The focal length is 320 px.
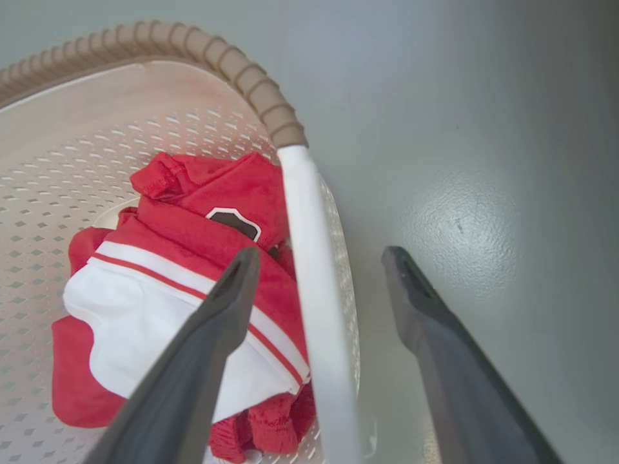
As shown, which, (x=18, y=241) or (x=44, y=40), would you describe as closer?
(x=18, y=241)

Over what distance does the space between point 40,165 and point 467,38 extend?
0.282 metres

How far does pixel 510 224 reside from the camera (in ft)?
0.619

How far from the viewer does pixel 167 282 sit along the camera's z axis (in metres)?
0.165

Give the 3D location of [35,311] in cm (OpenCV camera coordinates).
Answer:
(-20.3, 5.9, 22.8)

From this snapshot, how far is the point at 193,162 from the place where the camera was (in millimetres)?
197

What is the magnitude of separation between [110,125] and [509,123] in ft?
0.761

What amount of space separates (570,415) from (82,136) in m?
0.324

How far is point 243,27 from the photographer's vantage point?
0.246 m

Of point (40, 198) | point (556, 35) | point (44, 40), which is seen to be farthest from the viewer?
point (44, 40)

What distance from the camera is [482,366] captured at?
6.4cm

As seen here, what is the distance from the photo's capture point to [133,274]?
6.73 inches

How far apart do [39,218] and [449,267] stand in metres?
0.290

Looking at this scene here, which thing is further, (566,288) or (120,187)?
(120,187)

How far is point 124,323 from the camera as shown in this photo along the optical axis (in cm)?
17.1

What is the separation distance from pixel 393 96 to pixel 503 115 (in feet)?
0.221

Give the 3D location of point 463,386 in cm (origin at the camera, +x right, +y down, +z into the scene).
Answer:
(3.0, 3.0, 6.1)

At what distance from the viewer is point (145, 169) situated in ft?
0.654

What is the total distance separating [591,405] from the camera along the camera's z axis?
17.4 cm

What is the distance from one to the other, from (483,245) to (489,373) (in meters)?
0.150

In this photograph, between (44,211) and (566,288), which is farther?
(44,211)

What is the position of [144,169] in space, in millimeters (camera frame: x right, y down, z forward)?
(-104, -39, 199)

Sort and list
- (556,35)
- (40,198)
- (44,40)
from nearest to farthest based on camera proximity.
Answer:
(556,35), (40,198), (44,40)
